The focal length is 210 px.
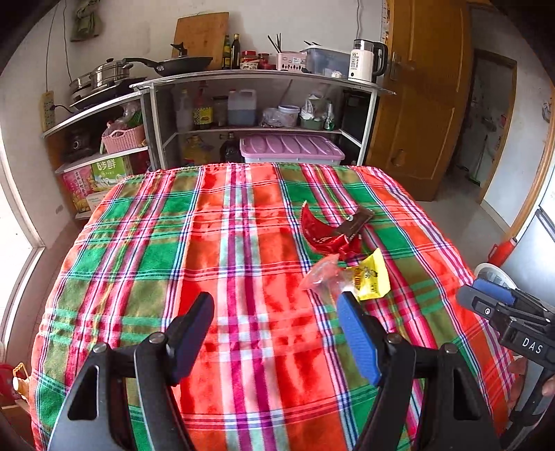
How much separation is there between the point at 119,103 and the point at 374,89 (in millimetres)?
1131

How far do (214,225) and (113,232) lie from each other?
0.151 metres

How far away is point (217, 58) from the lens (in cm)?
80.0

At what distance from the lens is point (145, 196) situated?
0.986ft

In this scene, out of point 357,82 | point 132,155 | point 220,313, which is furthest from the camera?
point 132,155

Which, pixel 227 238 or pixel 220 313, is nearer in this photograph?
pixel 220 313

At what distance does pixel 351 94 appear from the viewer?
105.4 cm

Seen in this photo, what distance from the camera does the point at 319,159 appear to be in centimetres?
98.1

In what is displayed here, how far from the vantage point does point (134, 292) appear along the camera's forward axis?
174 mm

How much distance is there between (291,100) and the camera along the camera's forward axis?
111.0cm

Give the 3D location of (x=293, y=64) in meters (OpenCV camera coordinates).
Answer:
(0.092, -0.833, 0.764)

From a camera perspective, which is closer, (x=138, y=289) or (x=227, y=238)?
(x=138, y=289)

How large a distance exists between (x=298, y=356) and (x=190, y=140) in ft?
4.139

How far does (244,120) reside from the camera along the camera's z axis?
1.035m

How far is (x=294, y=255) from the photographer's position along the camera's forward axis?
228 mm

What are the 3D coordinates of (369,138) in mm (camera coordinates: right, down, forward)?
(553, -582, 1055)

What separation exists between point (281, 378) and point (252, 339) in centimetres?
3.9
